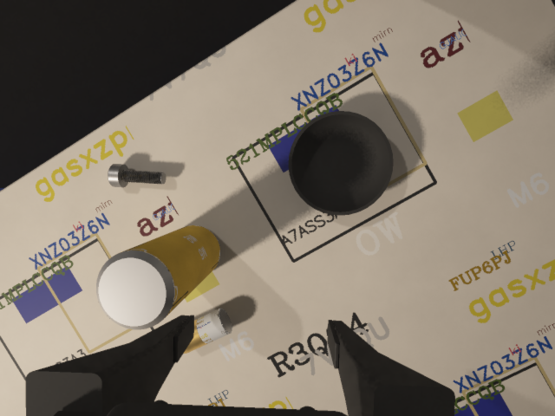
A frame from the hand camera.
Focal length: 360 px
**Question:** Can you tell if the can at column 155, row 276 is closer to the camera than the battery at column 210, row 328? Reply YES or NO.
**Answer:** YES.

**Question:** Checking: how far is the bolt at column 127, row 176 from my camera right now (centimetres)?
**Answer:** Looks like 34.6 cm.

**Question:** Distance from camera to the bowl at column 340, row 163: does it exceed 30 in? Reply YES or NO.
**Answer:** NO.

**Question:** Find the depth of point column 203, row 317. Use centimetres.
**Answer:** 35.2 cm.

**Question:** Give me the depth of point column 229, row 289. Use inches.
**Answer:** Its depth is about 14.3 in.

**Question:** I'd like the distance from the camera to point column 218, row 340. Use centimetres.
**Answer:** Depth: 37.0 cm.

